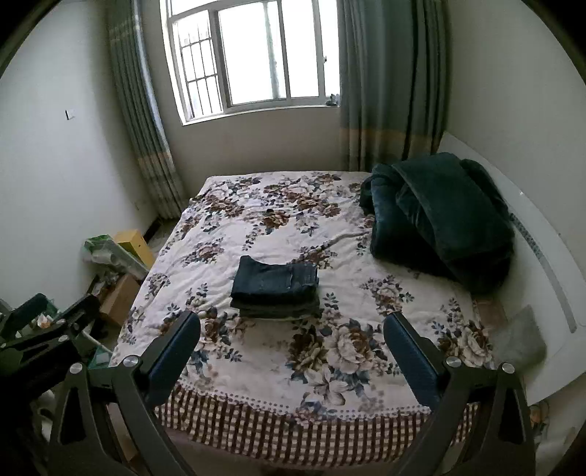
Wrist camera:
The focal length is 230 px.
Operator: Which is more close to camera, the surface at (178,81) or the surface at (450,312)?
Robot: surface at (450,312)
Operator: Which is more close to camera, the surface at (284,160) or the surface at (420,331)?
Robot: surface at (420,331)
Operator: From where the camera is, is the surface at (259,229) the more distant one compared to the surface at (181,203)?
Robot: no
